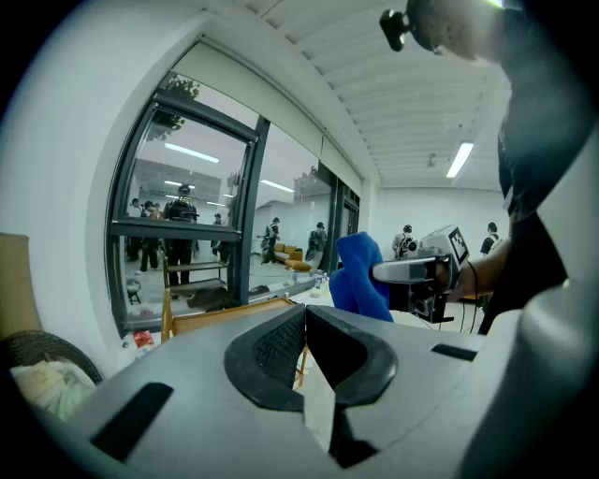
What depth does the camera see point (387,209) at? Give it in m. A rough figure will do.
3.3 m.

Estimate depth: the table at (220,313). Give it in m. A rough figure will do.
0.6 m.

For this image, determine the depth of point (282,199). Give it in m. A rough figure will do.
1.5 m.

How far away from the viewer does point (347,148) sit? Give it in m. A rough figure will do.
2.1 m.

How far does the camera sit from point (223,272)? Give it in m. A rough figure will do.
1.1 m.

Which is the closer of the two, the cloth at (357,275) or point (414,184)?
The cloth at (357,275).

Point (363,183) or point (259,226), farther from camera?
Point (363,183).

